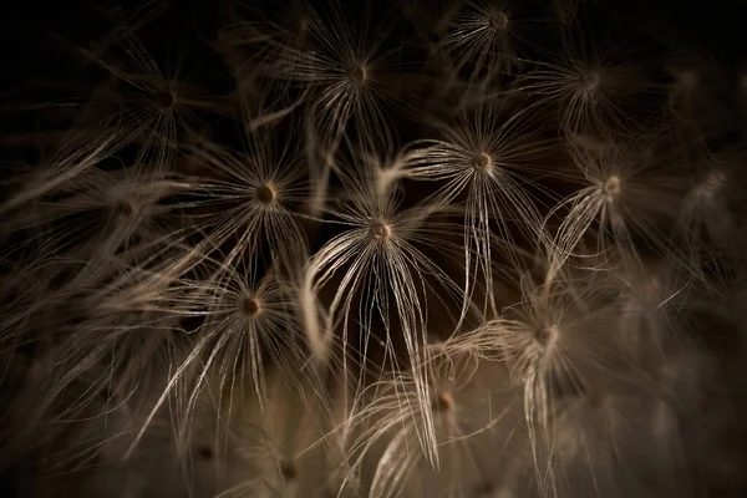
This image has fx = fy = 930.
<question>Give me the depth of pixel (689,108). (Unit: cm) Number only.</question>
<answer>3.6</answer>
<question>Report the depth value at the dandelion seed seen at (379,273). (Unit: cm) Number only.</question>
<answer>3.3</answer>
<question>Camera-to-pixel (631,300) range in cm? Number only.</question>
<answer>3.4</answer>
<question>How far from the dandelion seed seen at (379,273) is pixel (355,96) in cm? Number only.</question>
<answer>0.7</answer>
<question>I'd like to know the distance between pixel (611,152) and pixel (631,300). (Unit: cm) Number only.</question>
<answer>0.6</answer>
